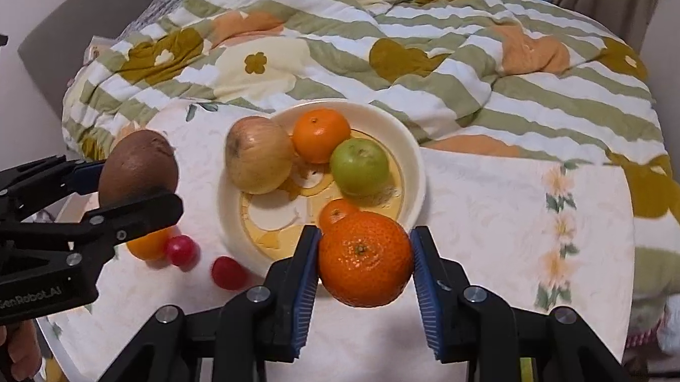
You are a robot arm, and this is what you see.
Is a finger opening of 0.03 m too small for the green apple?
Yes

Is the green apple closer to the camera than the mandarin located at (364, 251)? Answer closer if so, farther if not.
Farther

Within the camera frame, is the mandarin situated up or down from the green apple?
Down

